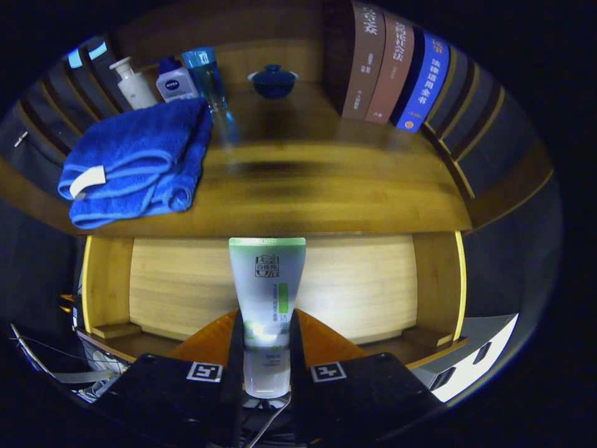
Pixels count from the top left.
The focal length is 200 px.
Which is farther away in this picture, the spot at pixel (x=189, y=249) or the spot at pixel (x=344, y=206)?

The spot at pixel (x=189, y=249)

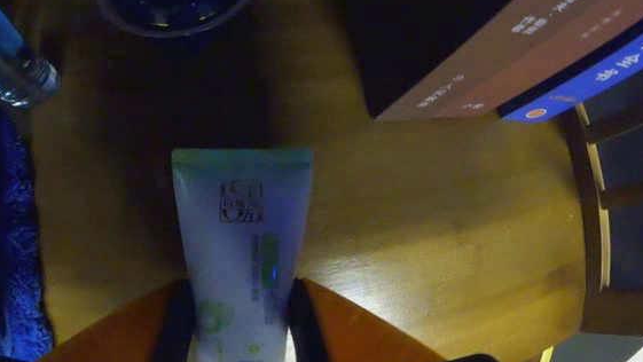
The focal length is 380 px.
Which is farther away in this picture, the spot at pixel (x=329, y=337) or the spot at pixel (x=256, y=29)?

The spot at pixel (x=256, y=29)

